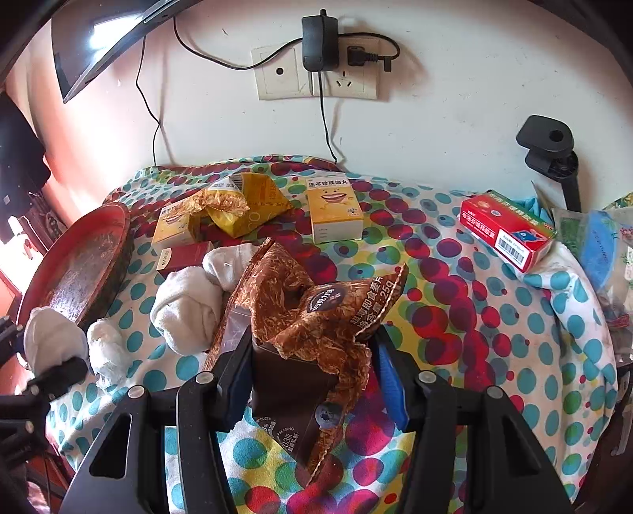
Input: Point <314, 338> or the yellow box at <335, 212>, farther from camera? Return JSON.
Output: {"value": "yellow box at <335, 212>"}
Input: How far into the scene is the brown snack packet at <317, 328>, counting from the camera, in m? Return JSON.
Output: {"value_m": 0.100}
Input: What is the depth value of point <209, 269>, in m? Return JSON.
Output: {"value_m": 0.193}
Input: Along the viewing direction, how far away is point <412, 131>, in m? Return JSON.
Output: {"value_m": 0.267}
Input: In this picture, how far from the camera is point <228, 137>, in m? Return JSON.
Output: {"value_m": 0.359}
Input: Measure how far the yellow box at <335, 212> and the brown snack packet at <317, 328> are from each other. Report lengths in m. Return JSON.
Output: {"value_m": 0.161}
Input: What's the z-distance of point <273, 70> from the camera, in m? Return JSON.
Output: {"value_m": 0.244}
